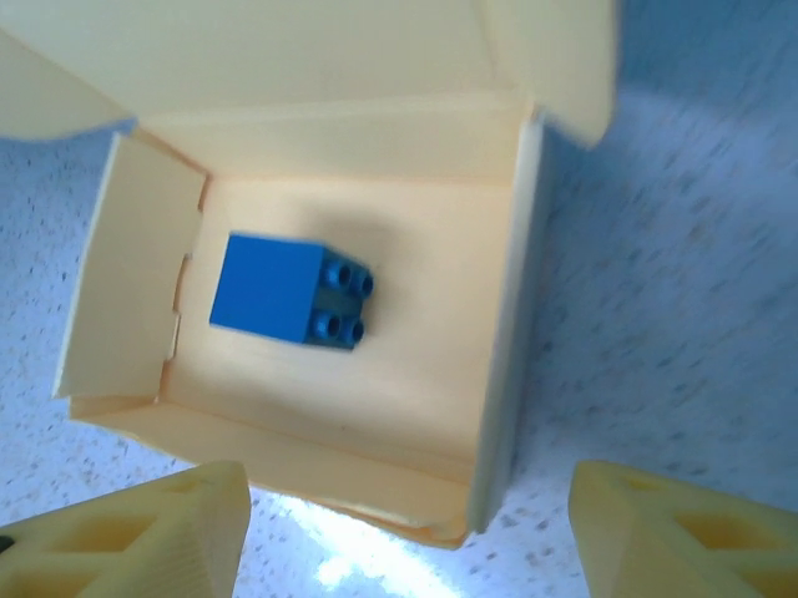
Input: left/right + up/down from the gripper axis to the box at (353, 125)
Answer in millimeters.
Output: left by 16; up by 55
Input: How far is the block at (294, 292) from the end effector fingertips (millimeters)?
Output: 76
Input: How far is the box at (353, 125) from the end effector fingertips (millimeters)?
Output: 106
